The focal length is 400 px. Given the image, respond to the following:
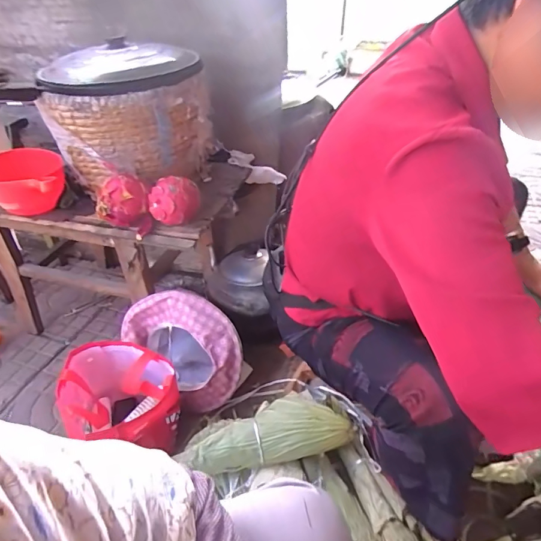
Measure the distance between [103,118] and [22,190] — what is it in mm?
227

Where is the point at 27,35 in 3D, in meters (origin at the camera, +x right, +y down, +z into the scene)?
(-0.706, -0.684, 1.156)

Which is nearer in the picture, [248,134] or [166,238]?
[166,238]

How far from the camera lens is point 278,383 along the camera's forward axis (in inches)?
38.38

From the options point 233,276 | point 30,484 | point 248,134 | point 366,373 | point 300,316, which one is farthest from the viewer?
point 248,134

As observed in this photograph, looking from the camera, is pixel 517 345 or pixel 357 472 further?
pixel 357 472

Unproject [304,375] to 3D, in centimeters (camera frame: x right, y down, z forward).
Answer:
(8.6, 26.2, 99.7)

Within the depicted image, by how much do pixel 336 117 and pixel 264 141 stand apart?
77.8 cm

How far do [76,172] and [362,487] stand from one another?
862 millimetres

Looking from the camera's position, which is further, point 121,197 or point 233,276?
point 233,276

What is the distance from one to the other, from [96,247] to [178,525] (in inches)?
52.12

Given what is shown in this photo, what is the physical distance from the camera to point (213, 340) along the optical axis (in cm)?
85.0

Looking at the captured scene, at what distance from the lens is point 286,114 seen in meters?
1.271

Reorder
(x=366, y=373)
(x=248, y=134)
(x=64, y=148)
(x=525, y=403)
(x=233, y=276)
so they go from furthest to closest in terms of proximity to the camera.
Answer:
(x=248, y=134) → (x=233, y=276) → (x=64, y=148) → (x=366, y=373) → (x=525, y=403)

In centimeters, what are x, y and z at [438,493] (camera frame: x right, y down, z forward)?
(21.8, 29.0, 51.7)

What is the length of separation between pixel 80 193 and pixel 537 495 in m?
1.114

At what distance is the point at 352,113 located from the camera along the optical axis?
54.4 centimetres

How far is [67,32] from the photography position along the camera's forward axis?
1.128 m

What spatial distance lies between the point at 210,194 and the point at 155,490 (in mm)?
728

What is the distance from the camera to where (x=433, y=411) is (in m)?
0.446

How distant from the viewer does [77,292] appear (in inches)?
51.72

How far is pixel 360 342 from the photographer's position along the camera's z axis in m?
0.587

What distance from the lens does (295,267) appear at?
2.305 ft
